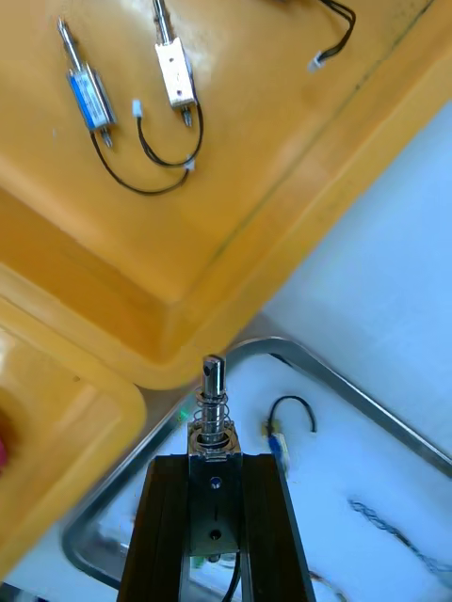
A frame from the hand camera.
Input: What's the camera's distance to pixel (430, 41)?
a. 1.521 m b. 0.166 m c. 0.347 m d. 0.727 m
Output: b
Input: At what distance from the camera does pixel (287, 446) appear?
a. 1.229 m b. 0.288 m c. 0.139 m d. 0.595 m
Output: b
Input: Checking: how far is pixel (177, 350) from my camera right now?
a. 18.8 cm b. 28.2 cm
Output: a
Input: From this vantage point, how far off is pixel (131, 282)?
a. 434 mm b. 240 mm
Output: b
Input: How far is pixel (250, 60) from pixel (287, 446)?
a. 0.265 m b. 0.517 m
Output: a
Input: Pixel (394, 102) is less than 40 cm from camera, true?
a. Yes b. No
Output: a
